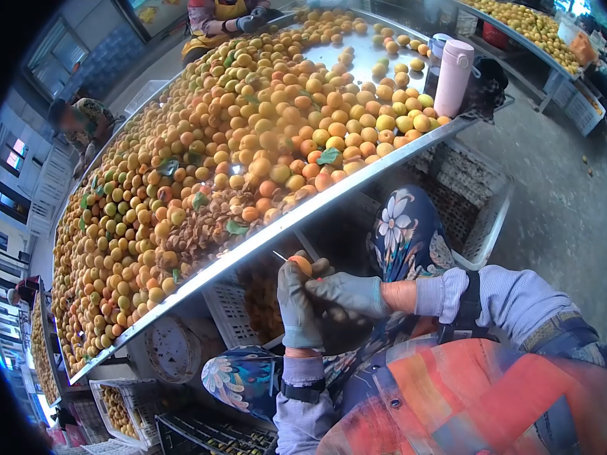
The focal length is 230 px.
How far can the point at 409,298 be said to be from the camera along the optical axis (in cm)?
27.7

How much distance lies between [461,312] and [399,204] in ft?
0.718

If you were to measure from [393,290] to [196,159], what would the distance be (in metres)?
0.572

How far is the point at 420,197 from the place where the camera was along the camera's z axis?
0.374 metres

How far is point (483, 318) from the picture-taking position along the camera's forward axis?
0.723 ft

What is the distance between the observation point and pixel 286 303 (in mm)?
325

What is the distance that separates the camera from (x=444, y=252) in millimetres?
365

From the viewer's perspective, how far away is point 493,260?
0.688m

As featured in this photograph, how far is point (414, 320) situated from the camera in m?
0.338

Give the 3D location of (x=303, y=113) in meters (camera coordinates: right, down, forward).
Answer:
(-0.005, -0.277, 0.522)

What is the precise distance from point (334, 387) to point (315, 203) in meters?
0.355

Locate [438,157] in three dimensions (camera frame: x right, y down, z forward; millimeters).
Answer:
(473, -255, 701)

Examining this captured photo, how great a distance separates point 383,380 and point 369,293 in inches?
4.66

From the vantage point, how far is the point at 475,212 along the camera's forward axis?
0.734m

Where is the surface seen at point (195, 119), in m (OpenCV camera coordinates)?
(-0.315, -0.304, 0.561)

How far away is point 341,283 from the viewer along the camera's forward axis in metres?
0.328
